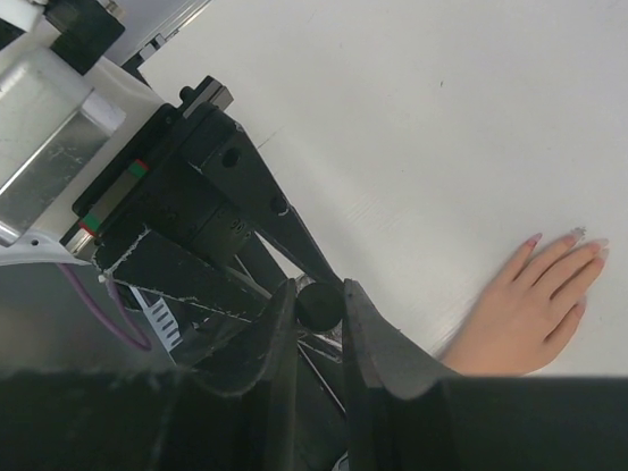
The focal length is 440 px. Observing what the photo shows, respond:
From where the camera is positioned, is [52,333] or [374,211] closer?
[374,211]

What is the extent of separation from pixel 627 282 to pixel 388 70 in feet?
1.094

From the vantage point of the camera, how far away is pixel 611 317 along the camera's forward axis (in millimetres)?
417

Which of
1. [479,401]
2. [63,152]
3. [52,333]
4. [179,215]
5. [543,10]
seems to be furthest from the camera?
[52,333]

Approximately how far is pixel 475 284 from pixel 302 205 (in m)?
0.206

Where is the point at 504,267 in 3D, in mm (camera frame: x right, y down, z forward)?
(194, 32, 444)

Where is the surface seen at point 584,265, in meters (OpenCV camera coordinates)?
(0.264, 0.029, 0.423)

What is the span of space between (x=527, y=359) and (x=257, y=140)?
0.376 metres

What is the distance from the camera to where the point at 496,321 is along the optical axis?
41.0 centimetres

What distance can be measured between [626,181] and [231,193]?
438mm

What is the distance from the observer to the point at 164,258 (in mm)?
157

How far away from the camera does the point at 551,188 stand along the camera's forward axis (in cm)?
44.8

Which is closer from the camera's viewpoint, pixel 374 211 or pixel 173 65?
pixel 374 211

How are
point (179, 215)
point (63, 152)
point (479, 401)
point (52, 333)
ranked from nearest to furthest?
point (479, 401), point (63, 152), point (179, 215), point (52, 333)

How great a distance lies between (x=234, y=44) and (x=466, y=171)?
0.332 m

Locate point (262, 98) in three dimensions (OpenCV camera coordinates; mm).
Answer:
(-63, -168, 545)

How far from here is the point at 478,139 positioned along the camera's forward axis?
0.473 metres

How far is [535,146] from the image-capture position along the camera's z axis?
1.501ft

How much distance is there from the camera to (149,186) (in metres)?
0.152

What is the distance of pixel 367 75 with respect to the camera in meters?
0.516

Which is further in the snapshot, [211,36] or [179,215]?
[211,36]

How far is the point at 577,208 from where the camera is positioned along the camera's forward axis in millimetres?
439

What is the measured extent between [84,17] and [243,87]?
47.8 centimetres
